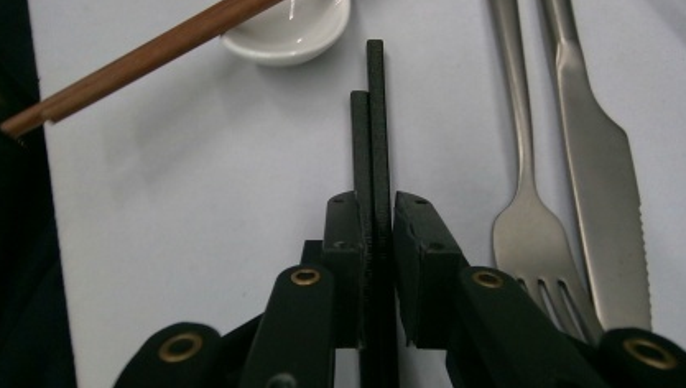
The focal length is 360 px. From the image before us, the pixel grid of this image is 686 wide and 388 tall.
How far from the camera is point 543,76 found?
0.423 ft

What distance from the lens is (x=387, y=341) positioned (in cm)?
8.5

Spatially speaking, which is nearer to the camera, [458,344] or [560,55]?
[458,344]

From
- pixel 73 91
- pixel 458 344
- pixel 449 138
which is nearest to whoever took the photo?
pixel 458 344

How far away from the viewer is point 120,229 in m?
0.115

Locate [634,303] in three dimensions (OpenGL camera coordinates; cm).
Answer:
(8.0, -3.0, -9.8)

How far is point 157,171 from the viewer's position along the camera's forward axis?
0.398ft

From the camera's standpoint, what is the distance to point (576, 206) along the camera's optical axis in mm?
110

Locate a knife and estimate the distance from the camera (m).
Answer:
(602,201), 0.109 m

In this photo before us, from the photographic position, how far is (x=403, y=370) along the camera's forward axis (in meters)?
0.084

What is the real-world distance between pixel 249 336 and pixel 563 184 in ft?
0.348

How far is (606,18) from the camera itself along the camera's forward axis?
0.137 m

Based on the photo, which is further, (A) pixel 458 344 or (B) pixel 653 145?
(B) pixel 653 145

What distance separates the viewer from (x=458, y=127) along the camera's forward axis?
0.404ft

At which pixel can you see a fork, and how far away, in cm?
(525, 227), 10.9 cm

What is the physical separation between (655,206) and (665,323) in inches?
1.37

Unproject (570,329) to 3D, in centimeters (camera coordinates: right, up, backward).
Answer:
(6.3, -3.8, -9.9)

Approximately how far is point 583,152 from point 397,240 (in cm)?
7.5

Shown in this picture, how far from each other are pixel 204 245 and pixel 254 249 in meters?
0.016
